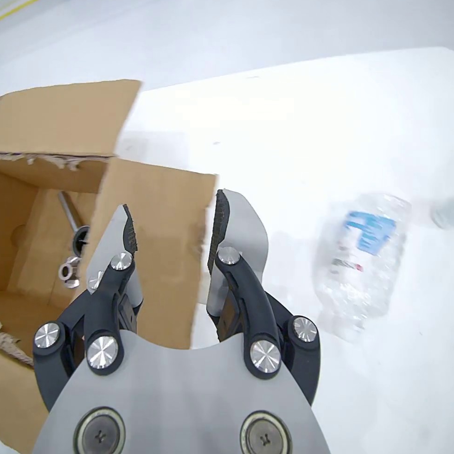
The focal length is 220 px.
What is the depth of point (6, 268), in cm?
42.2
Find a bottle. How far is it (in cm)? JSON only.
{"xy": [358, 274], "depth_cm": 25.2}
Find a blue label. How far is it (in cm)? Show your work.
Position in the image: (377, 228)
Endpoints: (360, 249), (374, 214)
Size in the image = sqrt((374 - 360)^2 + (249 - 214)^2) = 38 px
Real size: about 4.6 cm
Depth = focal length * real size / size in the image = 220 * 4.6 / 38 = 26.6 cm
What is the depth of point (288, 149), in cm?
36.8
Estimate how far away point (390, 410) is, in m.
0.243
